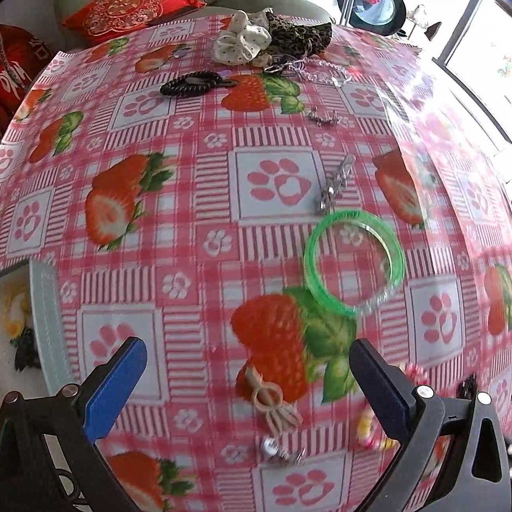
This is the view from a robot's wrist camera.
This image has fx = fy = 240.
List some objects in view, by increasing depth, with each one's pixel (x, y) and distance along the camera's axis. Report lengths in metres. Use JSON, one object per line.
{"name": "silver hair clip", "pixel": [270, 446], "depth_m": 0.130}
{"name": "beige hair tie", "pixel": [267, 397], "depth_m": 0.142}
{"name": "green bracelet", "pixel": [368, 221], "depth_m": 0.171}
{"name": "silver hair clip", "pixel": [325, 205], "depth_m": 0.172}
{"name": "silver hair clip", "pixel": [320, 121], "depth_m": 0.194}
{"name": "black spiral hair tie", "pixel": [199, 83], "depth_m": 0.198}

